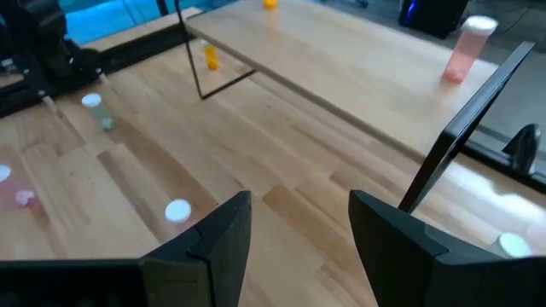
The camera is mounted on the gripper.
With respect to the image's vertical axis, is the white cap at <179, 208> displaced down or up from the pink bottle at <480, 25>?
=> down
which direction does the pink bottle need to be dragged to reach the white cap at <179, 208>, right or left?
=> left
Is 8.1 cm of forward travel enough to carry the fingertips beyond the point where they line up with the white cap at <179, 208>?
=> no
